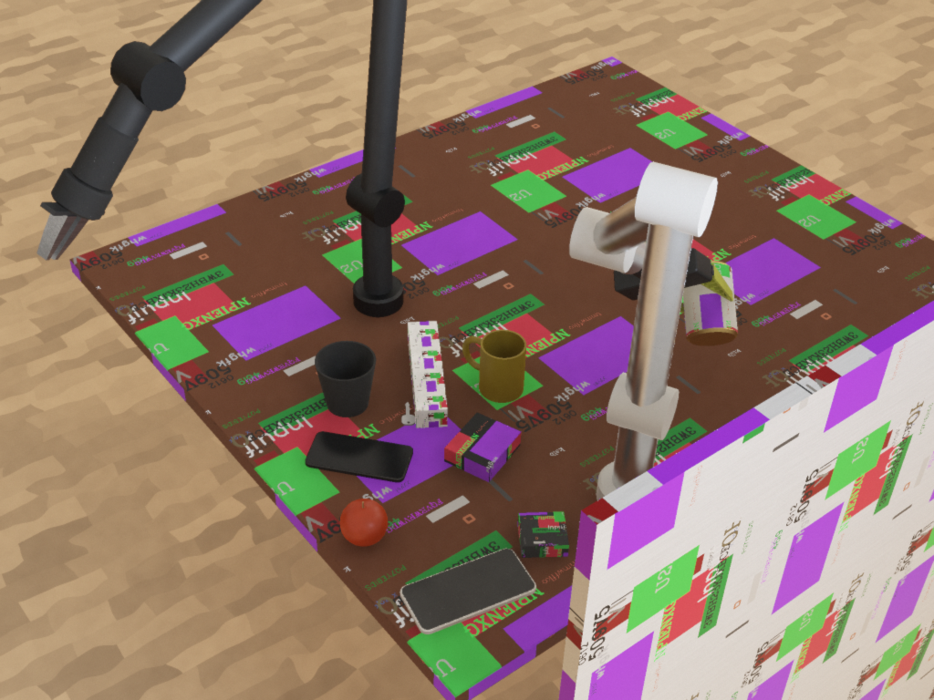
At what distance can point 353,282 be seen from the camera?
82.07 inches

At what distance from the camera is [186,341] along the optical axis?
1962 millimetres

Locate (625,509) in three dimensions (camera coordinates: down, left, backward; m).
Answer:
(0.135, -0.133, -1.069)

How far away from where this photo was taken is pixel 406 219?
222.4 cm

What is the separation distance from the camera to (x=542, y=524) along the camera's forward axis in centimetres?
166.2

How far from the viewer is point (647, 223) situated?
1456 millimetres

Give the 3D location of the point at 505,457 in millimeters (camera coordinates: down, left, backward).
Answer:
(149, -54, -1770)

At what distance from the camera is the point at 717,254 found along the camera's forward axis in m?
2.16

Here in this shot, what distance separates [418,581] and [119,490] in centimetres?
139.5

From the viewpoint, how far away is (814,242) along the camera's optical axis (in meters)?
2.20

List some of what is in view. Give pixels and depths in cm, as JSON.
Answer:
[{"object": "cup", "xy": [346, 366], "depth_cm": 186.3}]

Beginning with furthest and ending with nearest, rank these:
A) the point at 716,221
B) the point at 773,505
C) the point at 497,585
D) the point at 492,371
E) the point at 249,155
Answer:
the point at 249,155 > the point at 716,221 > the point at 492,371 > the point at 497,585 > the point at 773,505

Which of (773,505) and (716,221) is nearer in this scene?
(773,505)

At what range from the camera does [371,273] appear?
197.7 cm

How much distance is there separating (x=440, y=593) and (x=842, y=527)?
1.629 feet

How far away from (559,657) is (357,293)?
3.027ft

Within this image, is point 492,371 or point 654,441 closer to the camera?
point 654,441

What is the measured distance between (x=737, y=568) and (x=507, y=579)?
394mm
